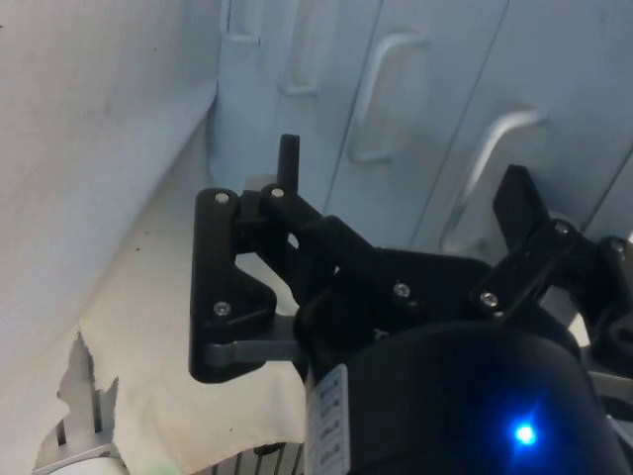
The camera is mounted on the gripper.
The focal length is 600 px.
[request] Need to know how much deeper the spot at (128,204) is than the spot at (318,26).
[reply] Roughly 15.2cm farther from the camera.
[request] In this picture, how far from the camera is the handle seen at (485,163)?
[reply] It's 24.8cm away.
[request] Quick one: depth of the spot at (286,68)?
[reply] Around 35.4cm.
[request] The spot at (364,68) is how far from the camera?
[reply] 32.2cm from the camera.
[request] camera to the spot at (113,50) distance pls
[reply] Somewhere near 42.9cm.
